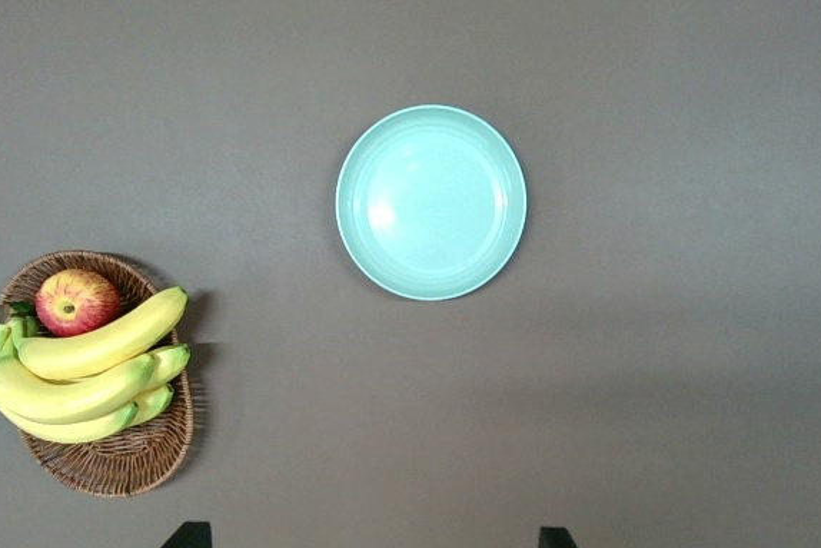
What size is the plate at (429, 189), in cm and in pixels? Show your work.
Actual span ≈ 19.9 cm
Opposite edges: (431, 105), (431, 299)
Span in pixels = 299 − 105 = 194 px
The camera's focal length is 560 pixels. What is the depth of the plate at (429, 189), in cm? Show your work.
Depth = focal length × actual span / span in pixels = 560 × 19.9 / 194 = 57.4 cm
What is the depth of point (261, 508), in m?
0.666
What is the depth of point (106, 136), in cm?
59.6
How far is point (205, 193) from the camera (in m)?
0.605
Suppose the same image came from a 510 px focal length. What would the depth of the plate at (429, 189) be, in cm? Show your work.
Depth = focal length × actual span / span in pixels = 510 × 19.9 / 194 = 52.3 cm
